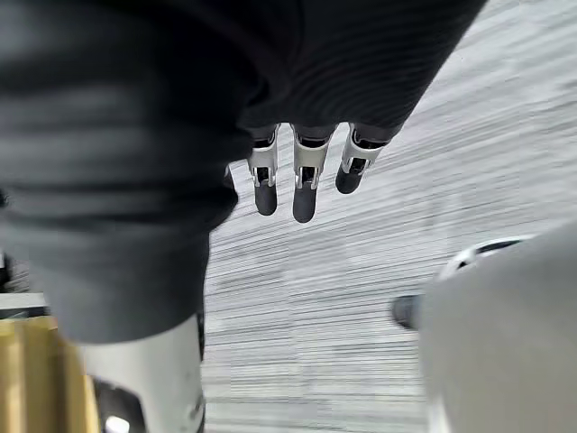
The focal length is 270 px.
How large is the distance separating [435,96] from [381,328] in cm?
45.6

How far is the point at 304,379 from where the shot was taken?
0.583m

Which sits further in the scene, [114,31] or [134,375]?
[134,375]

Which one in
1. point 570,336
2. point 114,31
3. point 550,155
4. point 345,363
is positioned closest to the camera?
point 114,31

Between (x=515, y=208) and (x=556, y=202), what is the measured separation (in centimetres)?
5.5

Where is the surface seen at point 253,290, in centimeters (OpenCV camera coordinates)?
(-6.7, 15.7, 66.5)

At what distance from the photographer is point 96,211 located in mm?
44

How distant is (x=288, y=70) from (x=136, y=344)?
0.064 meters

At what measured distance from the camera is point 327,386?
0.557 metres

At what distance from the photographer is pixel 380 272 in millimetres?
530

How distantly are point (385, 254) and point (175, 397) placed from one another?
0.521 m

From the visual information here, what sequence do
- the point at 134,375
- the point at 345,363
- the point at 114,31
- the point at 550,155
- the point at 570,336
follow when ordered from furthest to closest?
the point at 345,363 → the point at 550,155 → the point at 570,336 → the point at 134,375 → the point at 114,31

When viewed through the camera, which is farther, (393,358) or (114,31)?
(393,358)

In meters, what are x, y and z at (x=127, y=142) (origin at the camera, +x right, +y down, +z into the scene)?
(-0.023, -0.013, 0.041)

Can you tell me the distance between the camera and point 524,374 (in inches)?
6.37

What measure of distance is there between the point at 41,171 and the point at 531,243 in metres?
0.257

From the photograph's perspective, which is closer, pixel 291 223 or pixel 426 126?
pixel 426 126

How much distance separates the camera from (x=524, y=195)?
1.448 feet

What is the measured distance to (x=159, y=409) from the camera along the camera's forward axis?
58 mm

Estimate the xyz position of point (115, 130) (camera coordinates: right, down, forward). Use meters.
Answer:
(-0.024, -0.014, 0.039)

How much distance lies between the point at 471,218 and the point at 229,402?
0.667 m

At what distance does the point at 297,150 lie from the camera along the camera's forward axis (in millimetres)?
136

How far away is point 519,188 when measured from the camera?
1.462 ft
